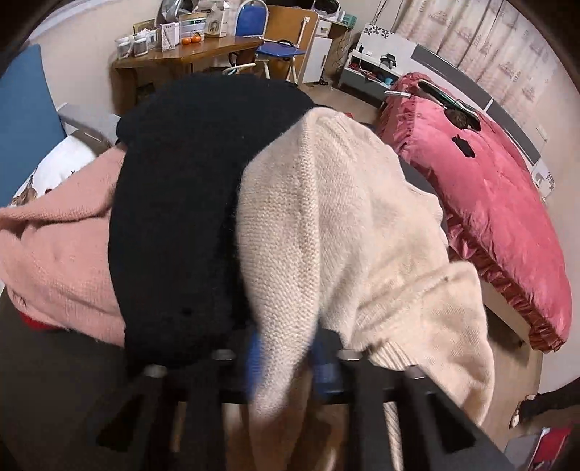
Input: Would you say the cream sweater at <348, 232> sits under 6 centimeters away from the camera? (Y/N)
Output: N
Input: From where this photo was taken, how far away is point <337, 237>?
Output: 11.2 centimeters
Input: What's the spatial distance between point <261, 286> and the cream sweater at <348, 232>?
Output: 5.2 centimeters
